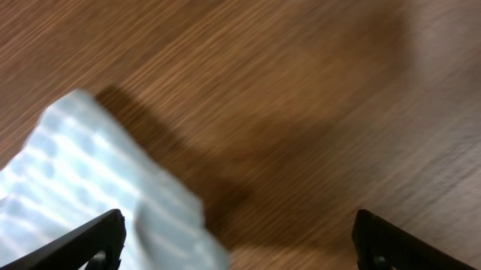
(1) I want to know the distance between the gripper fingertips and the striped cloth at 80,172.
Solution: 10.7 centimeters
